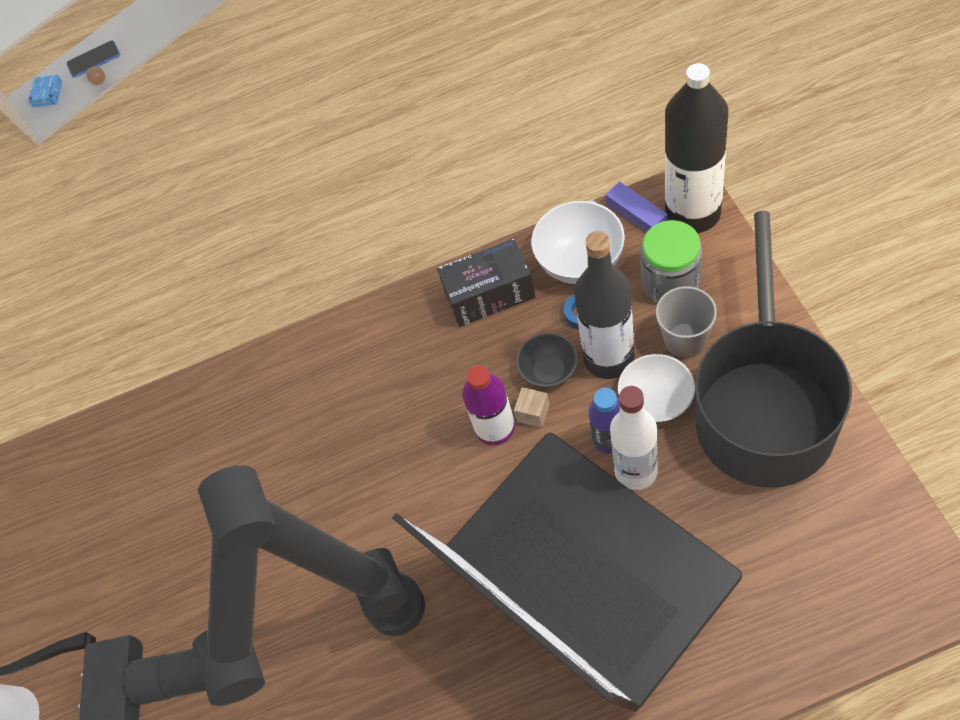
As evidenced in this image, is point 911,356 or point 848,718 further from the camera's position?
point 911,356

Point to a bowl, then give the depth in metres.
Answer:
[569, 235], 1.693 metres

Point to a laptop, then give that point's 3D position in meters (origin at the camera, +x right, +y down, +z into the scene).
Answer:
(589,571), at (0.147, 0.283, 1.424)

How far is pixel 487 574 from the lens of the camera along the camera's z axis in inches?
56.87

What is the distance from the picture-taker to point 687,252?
1531 millimetres

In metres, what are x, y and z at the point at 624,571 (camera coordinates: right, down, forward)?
(0.193, 0.282, 1.417)

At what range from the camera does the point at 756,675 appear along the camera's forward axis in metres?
1.340

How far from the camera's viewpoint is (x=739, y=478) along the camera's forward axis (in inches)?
57.35

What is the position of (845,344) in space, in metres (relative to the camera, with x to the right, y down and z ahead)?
(0.758, -0.032, 2.204)

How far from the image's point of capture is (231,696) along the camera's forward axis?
3.700ft

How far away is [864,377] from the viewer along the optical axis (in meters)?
2.162

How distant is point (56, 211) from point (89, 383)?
21.48 inches

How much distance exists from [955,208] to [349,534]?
157.5 centimetres

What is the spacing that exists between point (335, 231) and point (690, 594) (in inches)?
57.28

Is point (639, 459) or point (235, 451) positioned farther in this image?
point (235, 451)

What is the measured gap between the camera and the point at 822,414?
1490 mm

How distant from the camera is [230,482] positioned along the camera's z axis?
1.040 metres

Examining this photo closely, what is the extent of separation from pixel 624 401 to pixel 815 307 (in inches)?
43.79

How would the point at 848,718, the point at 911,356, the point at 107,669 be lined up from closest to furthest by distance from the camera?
the point at 107,669, the point at 848,718, the point at 911,356
